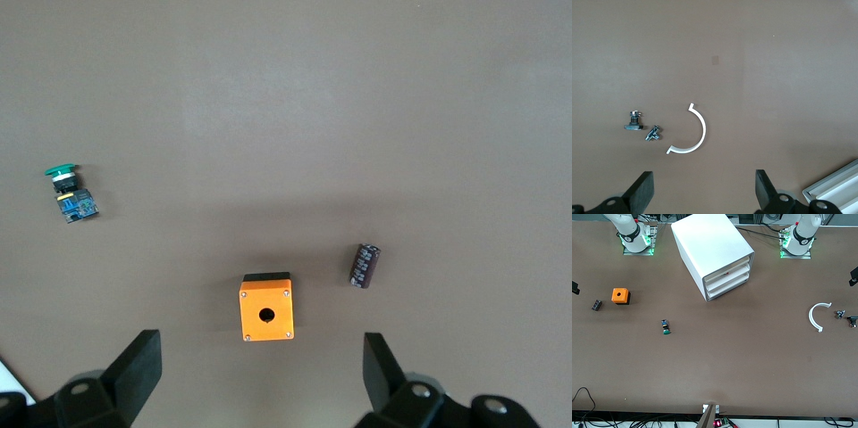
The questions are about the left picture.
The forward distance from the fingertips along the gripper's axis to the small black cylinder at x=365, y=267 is 13.4 in.
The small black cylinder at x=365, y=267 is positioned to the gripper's right.
